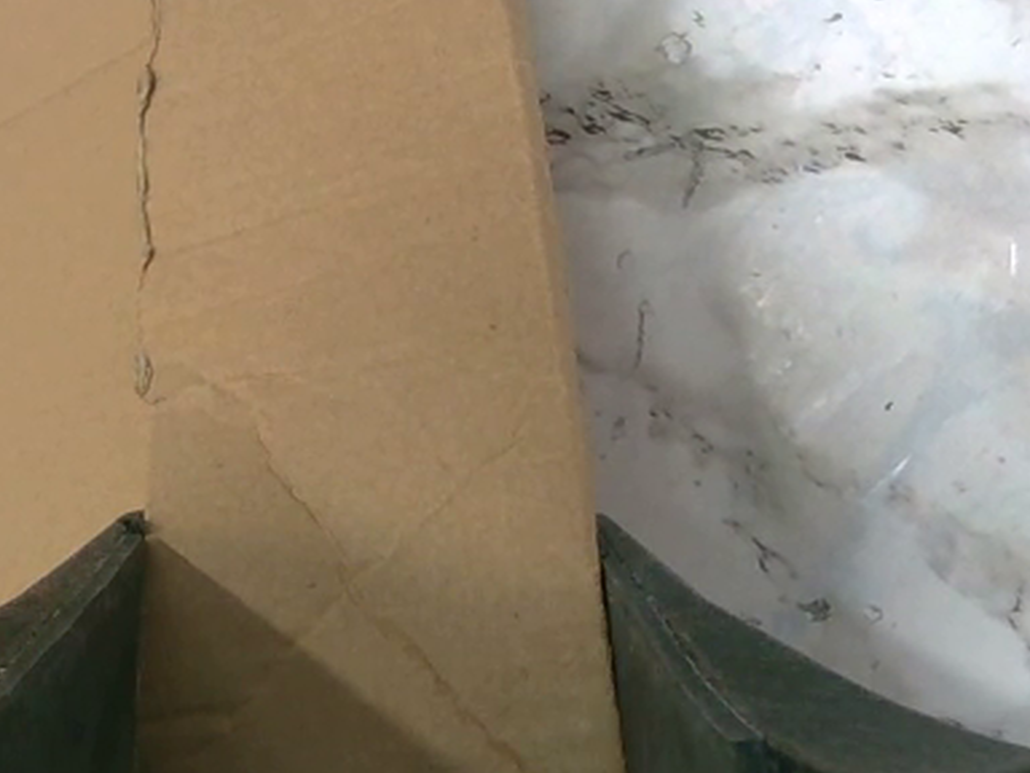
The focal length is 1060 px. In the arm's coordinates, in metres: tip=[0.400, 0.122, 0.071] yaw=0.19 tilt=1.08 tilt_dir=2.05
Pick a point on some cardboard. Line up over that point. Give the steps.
Cardboard: pixel (148, 213)
Where the gripper would land: (380, 540)
Gap right in the picture ~ -0.029 m
Gap up in the picture ~ 0.048 m
Picture right, in the arm's axes = (cos(yaw), sin(yaw)) = (cos(0.19), sin(0.19)) = (0.982, 0.189)
Picture up, in the arm's axes = (-sin(yaw), cos(yaw)) = (-0.189, 0.982)
Move = gap right * picture right + gap up * picture up = -0.029 * (0.982, 0.189) + 0.048 * (-0.189, 0.982) = (-0.038, 0.042) m
Goal = tip + move = (0.400, 0.122) + (-0.038, 0.042) = (0.362, 0.164) m
Distance to move = sqrt((-0.038)**2 + 0.042**2) = 0.057 m
Lined up before moving (within 0.02 m)? 0.057 >= 0.02, so no
